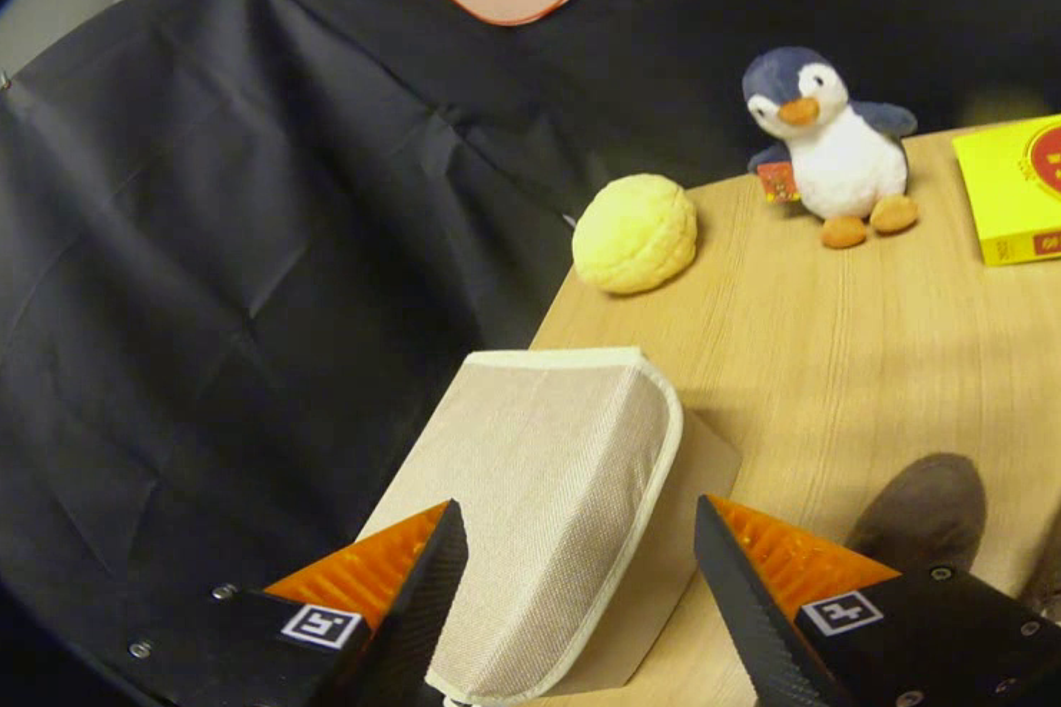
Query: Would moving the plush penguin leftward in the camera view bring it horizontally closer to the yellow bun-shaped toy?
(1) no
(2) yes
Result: 2
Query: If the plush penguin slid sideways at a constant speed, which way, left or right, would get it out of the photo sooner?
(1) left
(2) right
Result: 2
